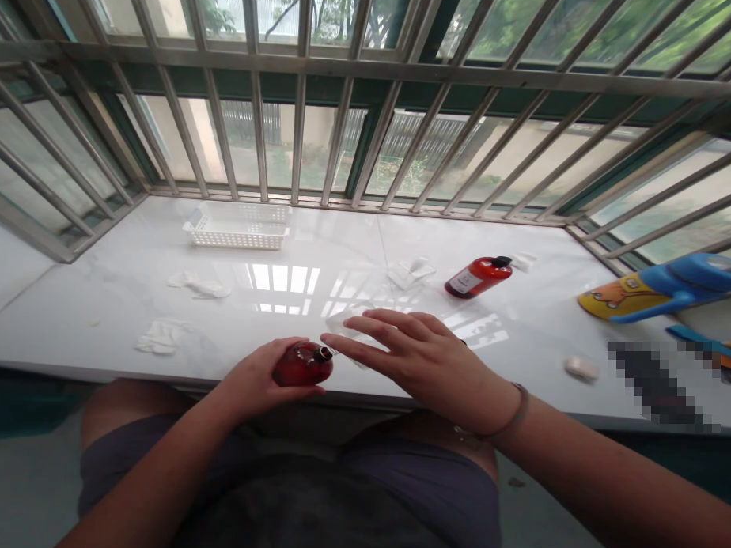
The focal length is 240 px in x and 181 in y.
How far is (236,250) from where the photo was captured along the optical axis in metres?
0.59

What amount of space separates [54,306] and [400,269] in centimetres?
80.6

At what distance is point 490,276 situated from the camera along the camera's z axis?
0.57 metres

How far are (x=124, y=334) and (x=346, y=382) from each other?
446 mm

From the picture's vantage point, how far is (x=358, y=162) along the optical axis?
743mm

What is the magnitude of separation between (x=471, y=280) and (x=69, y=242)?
972 millimetres

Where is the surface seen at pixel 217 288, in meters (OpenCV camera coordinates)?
(-0.316, 0.043, 0.468)

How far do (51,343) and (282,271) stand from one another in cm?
87.3

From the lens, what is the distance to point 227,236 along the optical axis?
549mm

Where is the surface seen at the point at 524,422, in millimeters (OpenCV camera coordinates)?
(125, 161, 248)

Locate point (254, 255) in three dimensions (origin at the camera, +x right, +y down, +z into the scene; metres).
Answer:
(-0.312, -0.069, 0.637)

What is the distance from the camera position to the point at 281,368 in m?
0.32

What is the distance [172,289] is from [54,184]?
144.2 centimetres

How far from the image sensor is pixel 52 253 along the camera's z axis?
0.39 meters

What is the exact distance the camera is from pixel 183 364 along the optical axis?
0.37m

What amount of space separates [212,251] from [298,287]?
2.489 feet

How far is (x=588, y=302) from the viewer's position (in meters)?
0.72

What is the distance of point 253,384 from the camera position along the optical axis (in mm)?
292
